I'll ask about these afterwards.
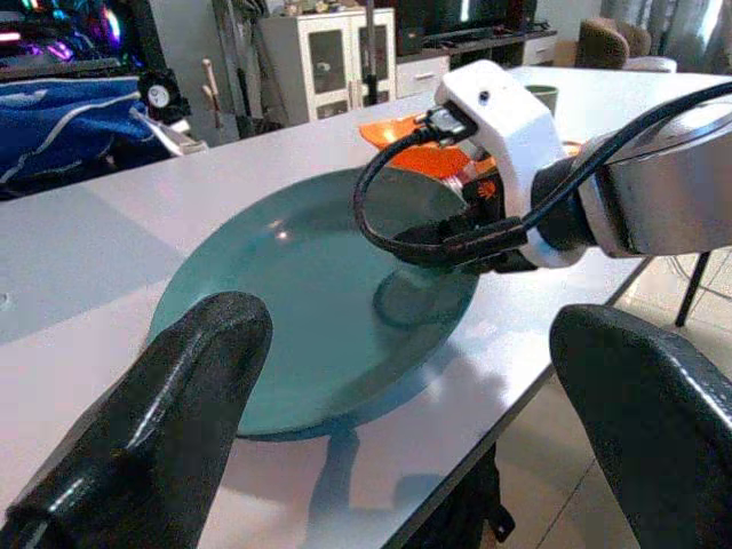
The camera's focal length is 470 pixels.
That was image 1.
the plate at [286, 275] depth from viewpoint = 13 in.
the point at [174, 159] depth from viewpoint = 29 in.
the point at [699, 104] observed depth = 7 in.
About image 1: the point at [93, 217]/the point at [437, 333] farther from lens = The point at [93, 217].
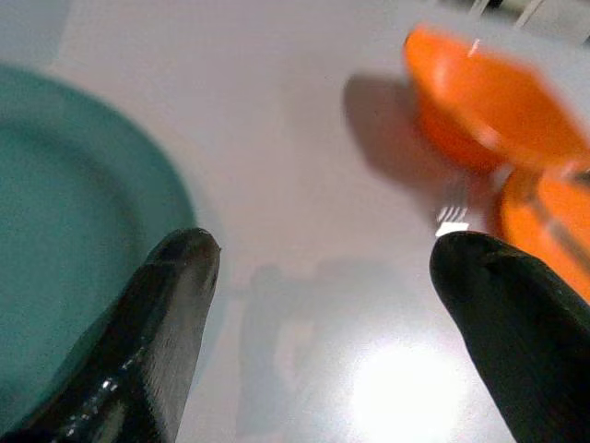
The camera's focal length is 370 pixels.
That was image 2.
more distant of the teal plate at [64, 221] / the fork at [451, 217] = The fork.
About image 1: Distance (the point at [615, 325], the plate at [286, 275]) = 10 in.
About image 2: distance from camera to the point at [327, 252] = 9 in.
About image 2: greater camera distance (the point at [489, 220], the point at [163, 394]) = The point at [489, 220].
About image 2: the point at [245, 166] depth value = 9 in.
